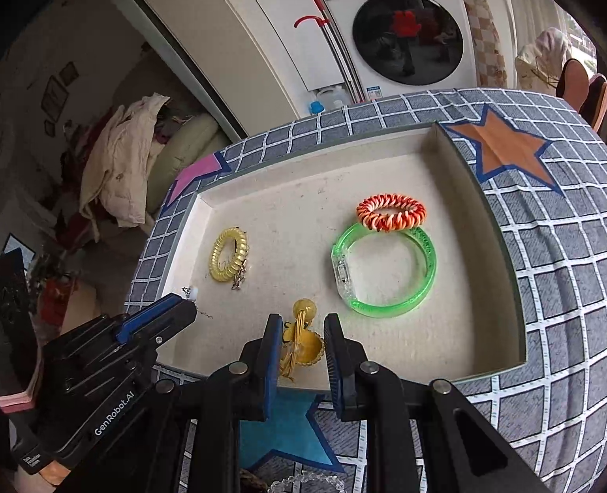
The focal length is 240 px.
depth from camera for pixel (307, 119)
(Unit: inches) 13.0 in
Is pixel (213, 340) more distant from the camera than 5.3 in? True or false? true
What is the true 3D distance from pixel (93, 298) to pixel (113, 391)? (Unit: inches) 87.3 in
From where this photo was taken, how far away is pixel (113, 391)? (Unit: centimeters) 7.5 cm
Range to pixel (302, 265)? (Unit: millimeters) 198 mm
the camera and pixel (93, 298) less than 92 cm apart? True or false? false
